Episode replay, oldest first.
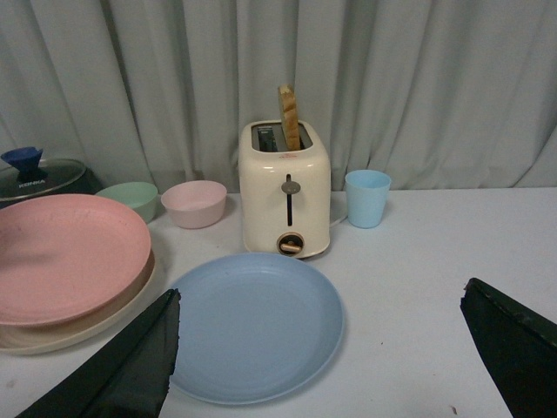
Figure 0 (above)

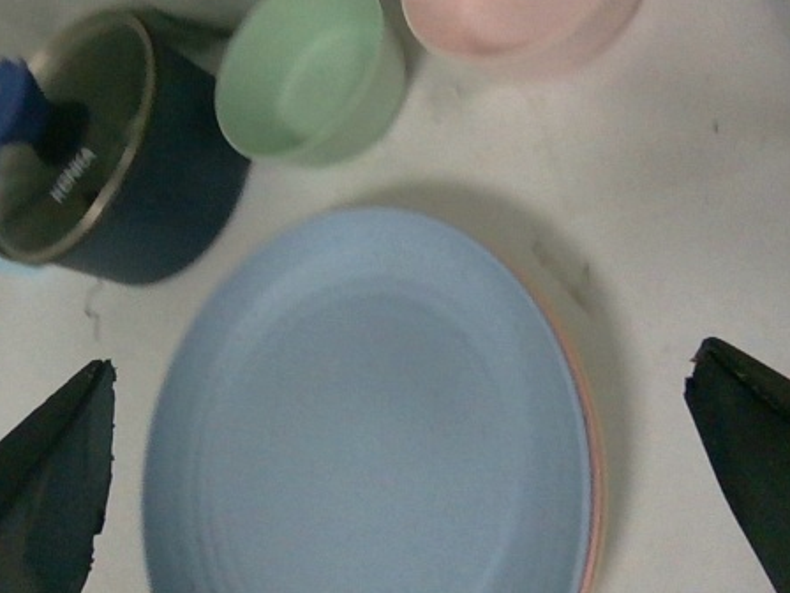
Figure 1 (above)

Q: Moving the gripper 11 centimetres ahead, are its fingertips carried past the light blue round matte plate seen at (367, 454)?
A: no
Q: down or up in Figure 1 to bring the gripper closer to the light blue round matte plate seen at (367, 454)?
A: down
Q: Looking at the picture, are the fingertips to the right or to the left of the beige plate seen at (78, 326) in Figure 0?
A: right
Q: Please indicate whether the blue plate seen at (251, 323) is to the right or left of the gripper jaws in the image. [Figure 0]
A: left
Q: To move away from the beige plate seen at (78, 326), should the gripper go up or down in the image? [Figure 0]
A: up
